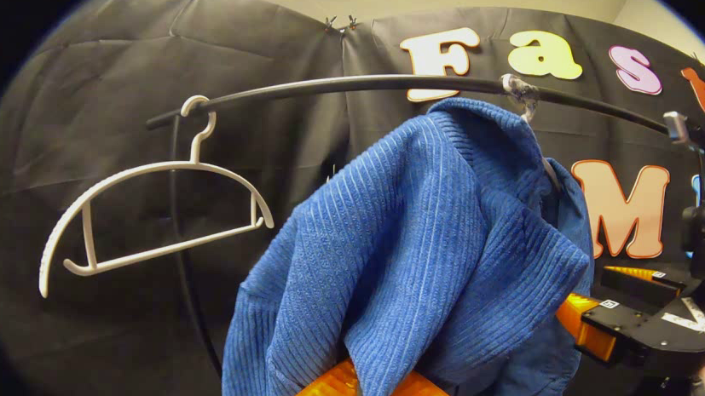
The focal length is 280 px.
What depth does the camera see the spot at (302,302) at in inches? A rough figure will do.
4 in.
Assess if the blue shirt at pixel (413,261) is at a larger distance from the camera than the black rail at pixel (337,85).
Nope.
How far is the spot at (306,140) to the black rail at pixel (337,85) in inches? A rough figure will do.
25 in.
what depth is the spot at (361,175) at
In inches, please. A rough figure will do.
4 in.
